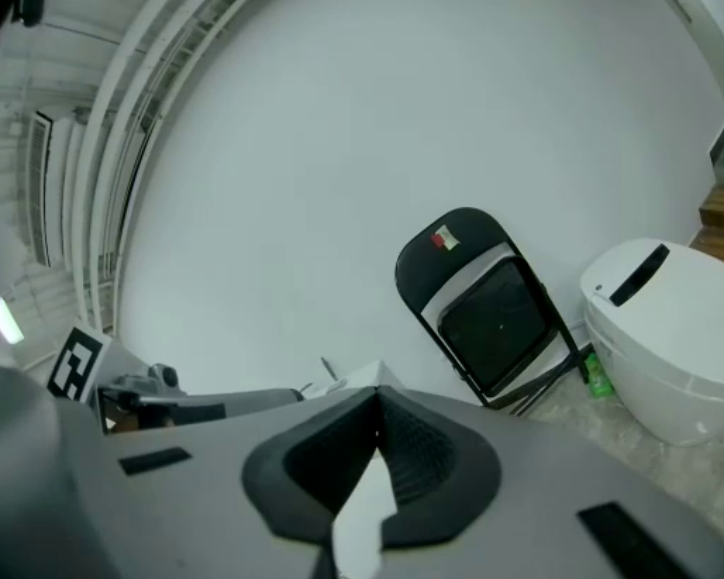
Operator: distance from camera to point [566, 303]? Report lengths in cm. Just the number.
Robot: 69.4
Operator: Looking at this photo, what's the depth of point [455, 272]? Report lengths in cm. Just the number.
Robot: 70.2
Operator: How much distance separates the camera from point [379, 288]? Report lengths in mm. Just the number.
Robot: 891
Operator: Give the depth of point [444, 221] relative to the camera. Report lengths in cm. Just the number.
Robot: 68.5
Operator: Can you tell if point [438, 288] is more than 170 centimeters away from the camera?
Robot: no
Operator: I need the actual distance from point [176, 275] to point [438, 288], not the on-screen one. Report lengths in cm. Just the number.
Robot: 166.8
